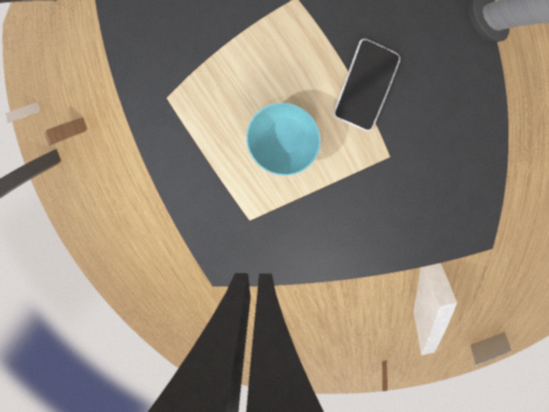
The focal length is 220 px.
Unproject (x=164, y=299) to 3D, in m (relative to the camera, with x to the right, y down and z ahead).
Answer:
(-1.338, 1.130, 2.336)

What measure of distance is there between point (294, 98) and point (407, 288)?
5.549 feet

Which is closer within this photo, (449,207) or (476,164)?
(476,164)

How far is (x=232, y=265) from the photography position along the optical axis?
555mm

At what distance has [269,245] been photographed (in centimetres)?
49.3

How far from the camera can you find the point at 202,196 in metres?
0.471

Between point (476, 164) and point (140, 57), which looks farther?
point (140, 57)

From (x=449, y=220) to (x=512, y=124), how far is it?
1.202m

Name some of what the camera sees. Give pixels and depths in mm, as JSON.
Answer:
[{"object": "phone", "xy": [366, 85], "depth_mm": 289}, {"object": "bowl", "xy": [283, 139], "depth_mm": 368}]

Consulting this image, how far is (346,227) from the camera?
1.400 ft

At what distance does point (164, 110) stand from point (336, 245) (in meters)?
0.456

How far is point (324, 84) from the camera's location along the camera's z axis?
1.021ft

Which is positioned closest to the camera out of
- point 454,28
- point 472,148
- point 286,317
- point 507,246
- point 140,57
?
point 454,28

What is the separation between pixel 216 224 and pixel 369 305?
161.9cm

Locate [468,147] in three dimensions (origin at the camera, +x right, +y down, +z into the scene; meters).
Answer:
(0.351, -0.106, 0.288)

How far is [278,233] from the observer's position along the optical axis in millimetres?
471

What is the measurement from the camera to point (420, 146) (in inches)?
12.50

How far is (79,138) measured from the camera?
1469 millimetres
